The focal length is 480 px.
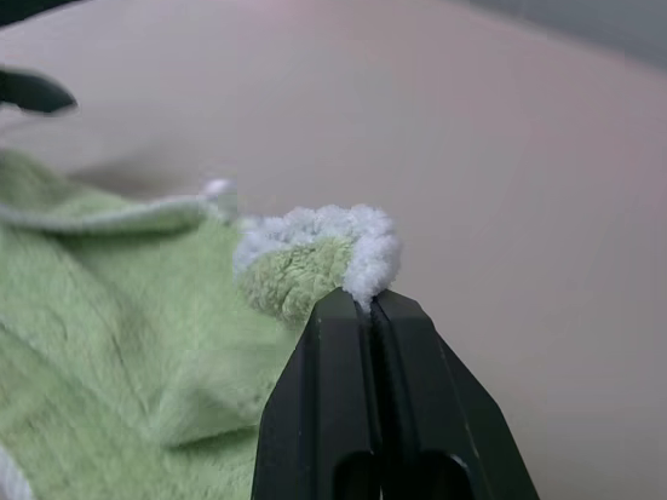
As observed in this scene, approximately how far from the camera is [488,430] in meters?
0.062

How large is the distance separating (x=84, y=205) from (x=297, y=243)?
0.739 feet

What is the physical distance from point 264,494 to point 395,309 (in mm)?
37

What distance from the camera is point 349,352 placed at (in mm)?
70

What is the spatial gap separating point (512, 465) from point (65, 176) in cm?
35.6

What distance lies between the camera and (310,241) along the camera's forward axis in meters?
0.108

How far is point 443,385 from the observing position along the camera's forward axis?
0.066 metres

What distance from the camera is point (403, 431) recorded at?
2.41 inches

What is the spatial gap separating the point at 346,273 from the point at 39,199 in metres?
0.269

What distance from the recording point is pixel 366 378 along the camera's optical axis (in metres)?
0.067

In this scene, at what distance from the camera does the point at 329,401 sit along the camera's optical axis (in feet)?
0.205

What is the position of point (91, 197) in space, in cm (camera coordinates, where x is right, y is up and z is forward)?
(-15.0, 3.2, 28.7)

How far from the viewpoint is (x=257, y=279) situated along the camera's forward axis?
0.112 metres

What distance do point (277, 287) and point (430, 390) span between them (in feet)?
0.168

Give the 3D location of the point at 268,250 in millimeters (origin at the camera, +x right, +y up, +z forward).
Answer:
(-15, 0, 112)

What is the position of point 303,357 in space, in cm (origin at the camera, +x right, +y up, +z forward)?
(-0.5, -1.6, 7.2)

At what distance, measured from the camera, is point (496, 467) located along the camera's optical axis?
59mm

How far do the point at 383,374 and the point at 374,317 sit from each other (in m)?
0.013
